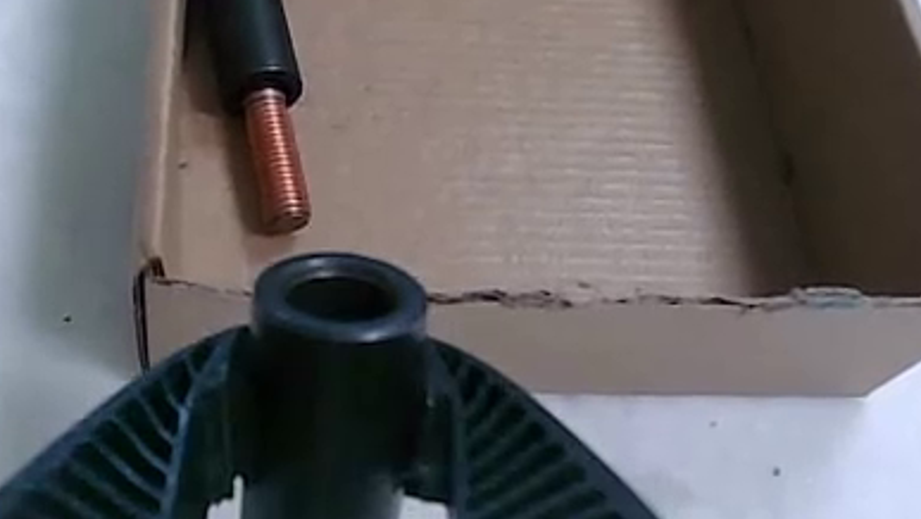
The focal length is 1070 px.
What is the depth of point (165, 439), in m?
0.11
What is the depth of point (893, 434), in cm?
23.1
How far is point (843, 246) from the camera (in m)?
0.24
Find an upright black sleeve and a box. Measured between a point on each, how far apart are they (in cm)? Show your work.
Upright black sleeve: at (334, 441), depth ≈ 12.5 cm
Box: at (589, 332), depth ≈ 19.6 cm
Difference in the image plane ≈ 4.4 cm
Depth difference = 19.6 − 12.5 = 7.1 cm
Straight-line distance = √(difference in the image plane² + depth difference²) = √(4.4² + 7.1²) = 8.4 cm
